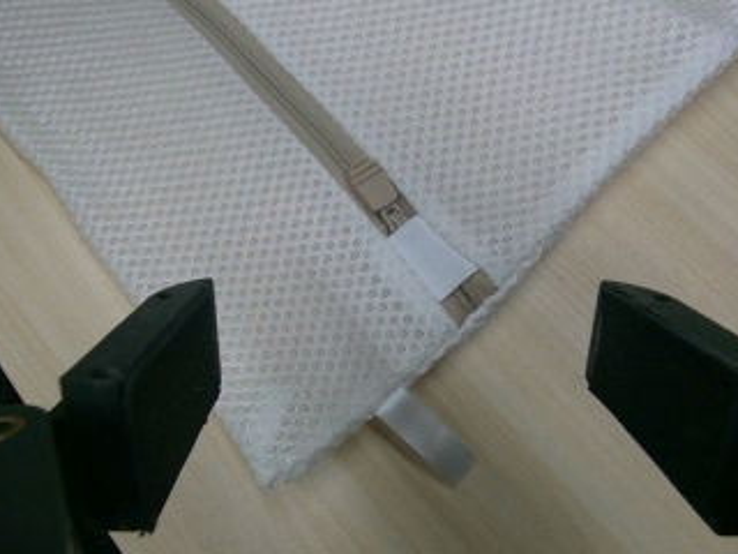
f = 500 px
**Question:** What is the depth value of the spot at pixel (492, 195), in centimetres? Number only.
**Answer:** 15.4

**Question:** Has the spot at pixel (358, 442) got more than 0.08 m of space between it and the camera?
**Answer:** yes

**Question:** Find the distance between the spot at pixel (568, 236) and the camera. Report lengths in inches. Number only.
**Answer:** 6.0

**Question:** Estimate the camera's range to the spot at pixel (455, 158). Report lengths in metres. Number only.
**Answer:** 0.157

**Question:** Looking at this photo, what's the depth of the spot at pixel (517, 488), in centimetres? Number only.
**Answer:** 13.9

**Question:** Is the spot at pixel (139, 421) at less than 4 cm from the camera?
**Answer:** no

